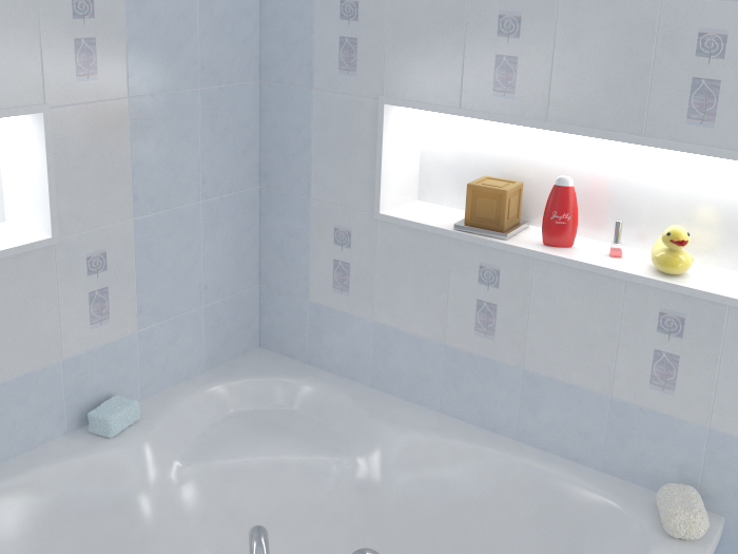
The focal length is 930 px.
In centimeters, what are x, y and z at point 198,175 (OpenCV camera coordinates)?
(-50, -30, 274)

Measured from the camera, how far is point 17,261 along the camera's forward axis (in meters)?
2.32

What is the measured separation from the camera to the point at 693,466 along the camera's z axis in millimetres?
2314

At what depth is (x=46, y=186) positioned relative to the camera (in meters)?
2.33

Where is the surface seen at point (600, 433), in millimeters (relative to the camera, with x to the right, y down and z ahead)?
(606, 408, 2448)

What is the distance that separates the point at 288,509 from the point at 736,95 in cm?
161

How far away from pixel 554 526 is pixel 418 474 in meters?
0.39

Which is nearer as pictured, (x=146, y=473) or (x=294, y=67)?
(x=146, y=473)

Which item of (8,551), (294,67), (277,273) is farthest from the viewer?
(277,273)

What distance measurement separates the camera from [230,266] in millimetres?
2941

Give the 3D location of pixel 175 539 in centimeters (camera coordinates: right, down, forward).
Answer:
(-52, 70, 256)

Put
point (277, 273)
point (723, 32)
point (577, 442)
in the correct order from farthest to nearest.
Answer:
1. point (277, 273)
2. point (577, 442)
3. point (723, 32)

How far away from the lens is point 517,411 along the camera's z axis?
259 cm

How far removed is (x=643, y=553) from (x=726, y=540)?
260 millimetres

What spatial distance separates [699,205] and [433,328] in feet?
2.66

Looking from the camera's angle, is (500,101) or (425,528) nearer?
(500,101)

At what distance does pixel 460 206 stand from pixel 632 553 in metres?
1.07

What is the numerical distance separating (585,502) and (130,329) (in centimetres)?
133

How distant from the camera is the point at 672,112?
83.3 inches

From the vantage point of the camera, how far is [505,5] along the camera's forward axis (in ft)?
7.54

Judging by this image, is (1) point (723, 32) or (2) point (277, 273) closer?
(1) point (723, 32)

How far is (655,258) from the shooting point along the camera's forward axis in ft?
7.45

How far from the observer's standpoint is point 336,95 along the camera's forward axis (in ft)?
8.81
